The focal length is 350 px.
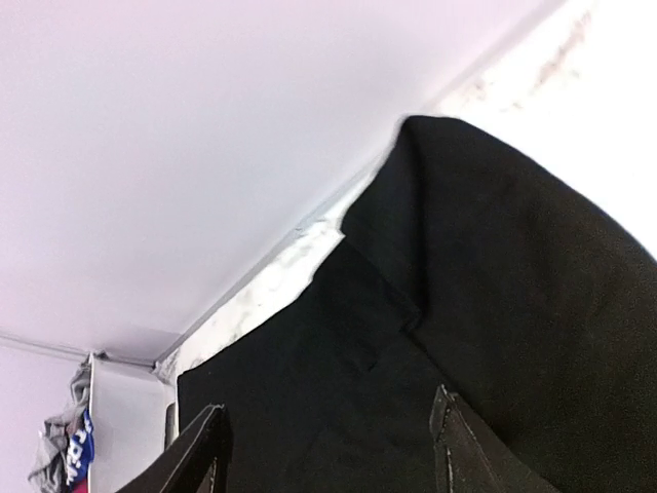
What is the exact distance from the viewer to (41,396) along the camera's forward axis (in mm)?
658

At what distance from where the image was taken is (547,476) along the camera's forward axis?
12.3 cm

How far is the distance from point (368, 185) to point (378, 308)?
4.02 inches

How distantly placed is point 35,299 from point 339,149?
24.68 inches

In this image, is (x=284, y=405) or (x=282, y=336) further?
(x=282, y=336)

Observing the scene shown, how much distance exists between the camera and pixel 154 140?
0.283 metres

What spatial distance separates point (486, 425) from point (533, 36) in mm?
259

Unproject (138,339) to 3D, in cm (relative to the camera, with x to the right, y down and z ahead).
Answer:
(-39.5, 20.6, 68.1)

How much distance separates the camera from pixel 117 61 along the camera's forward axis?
213 mm

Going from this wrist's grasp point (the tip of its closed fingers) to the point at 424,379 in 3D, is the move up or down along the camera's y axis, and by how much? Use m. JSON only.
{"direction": "down", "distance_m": 0.034}

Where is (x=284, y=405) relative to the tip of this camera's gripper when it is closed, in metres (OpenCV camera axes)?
(-0.035, 0.105, 0.226)

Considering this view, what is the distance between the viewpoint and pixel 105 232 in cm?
38.2

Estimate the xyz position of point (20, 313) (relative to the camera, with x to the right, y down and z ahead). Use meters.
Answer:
(-0.661, 0.153, 0.575)

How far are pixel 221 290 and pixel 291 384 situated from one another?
0.785ft

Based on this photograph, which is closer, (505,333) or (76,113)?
(505,333)

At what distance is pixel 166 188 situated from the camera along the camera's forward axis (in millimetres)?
334

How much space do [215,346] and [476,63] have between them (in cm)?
48.4

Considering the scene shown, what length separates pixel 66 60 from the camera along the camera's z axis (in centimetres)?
20.1

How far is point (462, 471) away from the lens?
0.244ft

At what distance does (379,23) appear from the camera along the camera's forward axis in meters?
0.215

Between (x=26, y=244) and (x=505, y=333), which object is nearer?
(x=505, y=333)

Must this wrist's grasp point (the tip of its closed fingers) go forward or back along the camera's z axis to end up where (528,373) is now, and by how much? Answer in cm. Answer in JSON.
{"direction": "forward", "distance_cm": 6.1}

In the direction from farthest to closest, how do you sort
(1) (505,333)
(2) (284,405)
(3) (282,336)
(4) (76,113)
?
(3) (282,336), (2) (284,405), (4) (76,113), (1) (505,333)

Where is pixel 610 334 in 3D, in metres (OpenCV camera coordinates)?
(0.137, 0.042, 0.124)

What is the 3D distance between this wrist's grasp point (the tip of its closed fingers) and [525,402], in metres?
0.123

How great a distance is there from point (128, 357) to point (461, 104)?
89.1 cm

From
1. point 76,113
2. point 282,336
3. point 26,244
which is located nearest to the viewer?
point 76,113
